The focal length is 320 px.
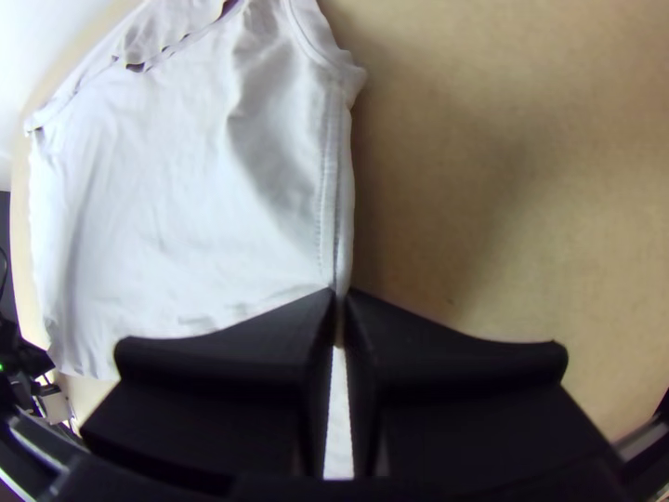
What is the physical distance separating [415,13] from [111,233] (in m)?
0.349

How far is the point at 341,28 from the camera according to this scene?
0.616 feet

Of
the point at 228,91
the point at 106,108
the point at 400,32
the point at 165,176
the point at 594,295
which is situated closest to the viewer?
the point at 594,295

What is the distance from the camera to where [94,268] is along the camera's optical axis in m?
0.298

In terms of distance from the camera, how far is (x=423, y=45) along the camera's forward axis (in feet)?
0.562

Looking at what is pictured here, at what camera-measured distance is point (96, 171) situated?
0.290 m

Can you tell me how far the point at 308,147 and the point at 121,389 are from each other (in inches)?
6.80

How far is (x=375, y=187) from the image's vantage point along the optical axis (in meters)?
0.188

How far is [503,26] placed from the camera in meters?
0.151

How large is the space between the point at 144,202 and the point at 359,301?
0.256 meters

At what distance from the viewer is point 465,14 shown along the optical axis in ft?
0.522

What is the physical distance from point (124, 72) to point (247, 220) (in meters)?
0.275

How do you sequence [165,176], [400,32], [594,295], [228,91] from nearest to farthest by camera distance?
1. [594,295]
2. [400,32]
3. [228,91]
4. [165,176]

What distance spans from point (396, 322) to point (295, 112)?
0.536 ft

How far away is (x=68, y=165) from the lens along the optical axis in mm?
322

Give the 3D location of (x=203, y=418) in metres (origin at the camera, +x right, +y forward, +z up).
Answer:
(-0.017, 0.036, -0.023)

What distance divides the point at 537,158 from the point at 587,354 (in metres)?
0.130

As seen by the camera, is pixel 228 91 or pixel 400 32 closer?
pixel 400 32

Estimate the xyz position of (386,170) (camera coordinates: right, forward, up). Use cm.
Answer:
(3.1, 18.5, 4.8)

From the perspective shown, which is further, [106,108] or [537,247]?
[106,108]

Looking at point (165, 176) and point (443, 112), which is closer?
point (443, 112)

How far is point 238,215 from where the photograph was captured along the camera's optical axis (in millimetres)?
212

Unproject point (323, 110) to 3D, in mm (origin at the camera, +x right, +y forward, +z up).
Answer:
(-7, 178, 84)
